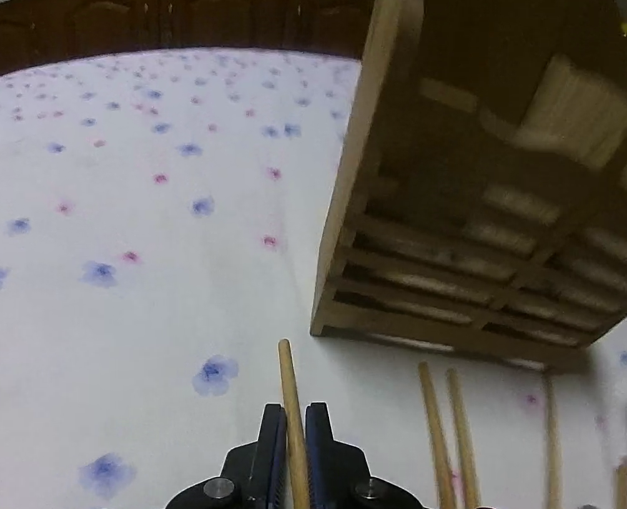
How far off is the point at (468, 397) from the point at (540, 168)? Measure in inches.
That's roughly 4.4 inches.

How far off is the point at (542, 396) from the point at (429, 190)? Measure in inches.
That's roughly 5.4 inches.

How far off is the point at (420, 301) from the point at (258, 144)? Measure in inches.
That's roughly 6.4 inches.

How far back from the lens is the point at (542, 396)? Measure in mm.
Looks like 165 millimeters.

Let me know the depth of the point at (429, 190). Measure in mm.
Roughly 104 millimeters.

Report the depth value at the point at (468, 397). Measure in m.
Around 0.158 meters.

